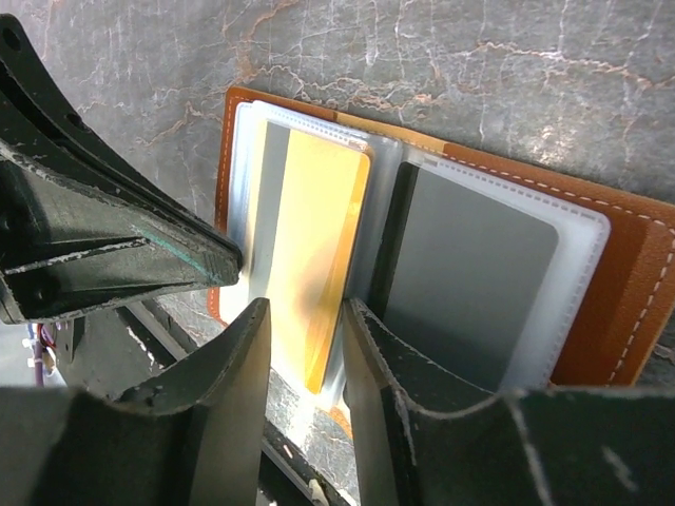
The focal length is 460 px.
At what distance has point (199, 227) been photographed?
0.17m

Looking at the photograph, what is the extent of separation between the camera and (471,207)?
116mm

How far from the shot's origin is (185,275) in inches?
6.74

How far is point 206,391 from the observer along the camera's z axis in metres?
0.07

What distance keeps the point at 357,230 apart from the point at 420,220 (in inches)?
0.74

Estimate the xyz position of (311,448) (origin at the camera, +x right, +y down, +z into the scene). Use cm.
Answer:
(-1.0, 7.7, 17.9)

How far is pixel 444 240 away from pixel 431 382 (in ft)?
0.17

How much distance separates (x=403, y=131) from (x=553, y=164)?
0.140 ft

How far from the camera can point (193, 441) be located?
48mm

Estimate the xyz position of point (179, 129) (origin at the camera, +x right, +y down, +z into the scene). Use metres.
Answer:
(-0.079, -0.062, 0.222)

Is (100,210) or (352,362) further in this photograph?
(100,210)

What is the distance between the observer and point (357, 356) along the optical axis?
0.339ft

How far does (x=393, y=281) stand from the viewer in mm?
136

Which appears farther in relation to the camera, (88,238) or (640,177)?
(88,238)

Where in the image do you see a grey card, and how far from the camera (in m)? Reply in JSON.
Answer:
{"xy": [467, 274], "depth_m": 0.118}

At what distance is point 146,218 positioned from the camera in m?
0.16

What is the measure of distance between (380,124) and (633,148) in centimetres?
6.7

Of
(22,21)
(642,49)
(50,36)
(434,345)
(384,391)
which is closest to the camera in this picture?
(384,391)

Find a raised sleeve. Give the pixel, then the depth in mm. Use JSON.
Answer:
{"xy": [313, 242], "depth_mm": 148}
